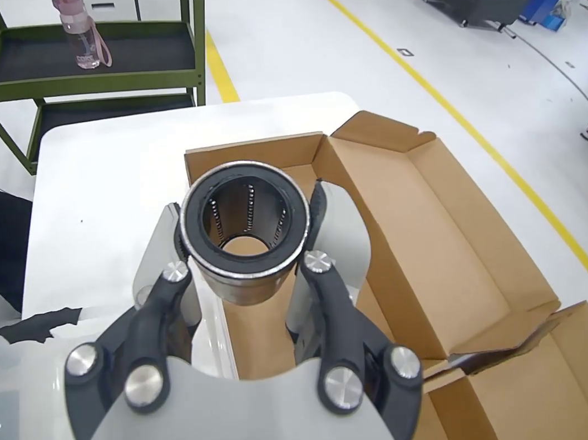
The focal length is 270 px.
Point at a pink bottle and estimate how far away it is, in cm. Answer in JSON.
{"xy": [88, 46], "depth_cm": 80.2}
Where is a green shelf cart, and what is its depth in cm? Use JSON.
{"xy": [26, 62], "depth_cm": 80.3}
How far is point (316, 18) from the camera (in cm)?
223.1
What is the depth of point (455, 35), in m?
2.45
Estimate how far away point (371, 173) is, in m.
0.39
